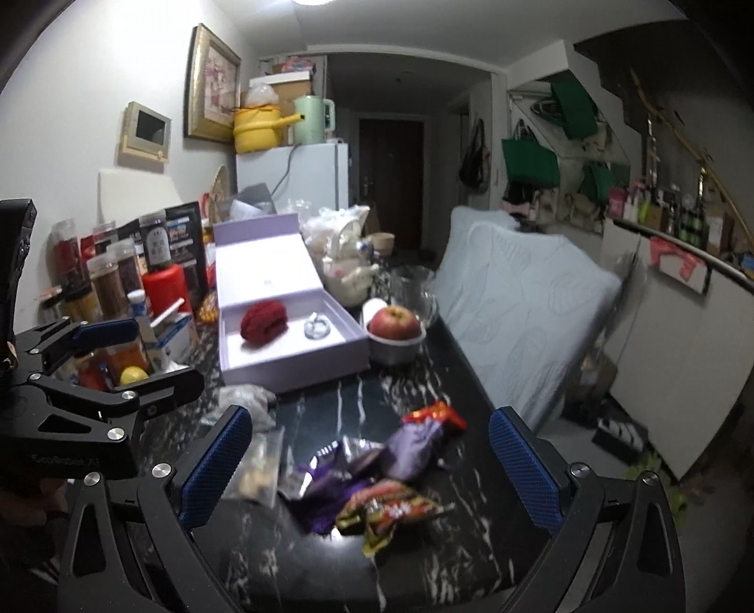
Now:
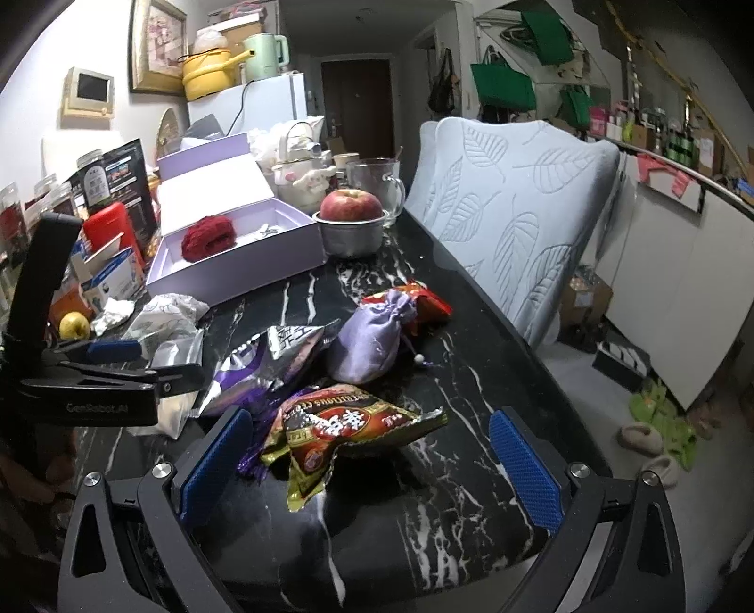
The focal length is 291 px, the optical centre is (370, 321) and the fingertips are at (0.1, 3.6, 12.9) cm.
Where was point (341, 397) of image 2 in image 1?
[397, 492]
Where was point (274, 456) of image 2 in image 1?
[346, 522]
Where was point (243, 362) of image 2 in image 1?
[326, 462]
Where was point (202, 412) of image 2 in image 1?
[301, 495]
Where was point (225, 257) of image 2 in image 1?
[292, 358]
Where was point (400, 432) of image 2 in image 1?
[430, 516]
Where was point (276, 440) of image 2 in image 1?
[349, 513]
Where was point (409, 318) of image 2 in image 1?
[438, 438]
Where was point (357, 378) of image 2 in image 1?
[402, 477]
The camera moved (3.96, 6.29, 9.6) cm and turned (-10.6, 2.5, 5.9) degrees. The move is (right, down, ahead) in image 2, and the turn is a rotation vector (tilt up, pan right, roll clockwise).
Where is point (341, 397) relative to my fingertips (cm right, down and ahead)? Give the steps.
Same point in image 1: (397, 492)
Lens distortion: too large to triangulate
Depth by eye ≈ 14.4 cm
Right of the camera = (x - centre x) × depth / focal length = (341 - 370) × 14.4 / 291 = -1.4 cm
Down from the camera = (y - centre y) × depth / focal length = (397 - 321) × 14.4 / 291 = 3.8 cm
From the fingertips = (right, down, depth) - fingertips = (-1.4, 3.8, 14.4) - (0.1, 3.6, 12.9) = (-1.5, 0.2, 1.5) cm
Is that point where the fingertips would close? maybe
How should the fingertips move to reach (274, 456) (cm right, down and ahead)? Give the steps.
Same point in image 1: (346, 522)
Lens distortion: too large to triangulate
Depth by eye ≈ 14.7 cm
Right of the camera ≈ -5.5 cm
Down from the camera ≈ 7.7 cm
From the fingertips = (right, down, depth) - fingertips = (-5.5, 7.7, 14.7) - (0.1, 3.6, 12.9) = (-5.6, 4.1, 1.8) cm
Is that point where the fingertips would close? no
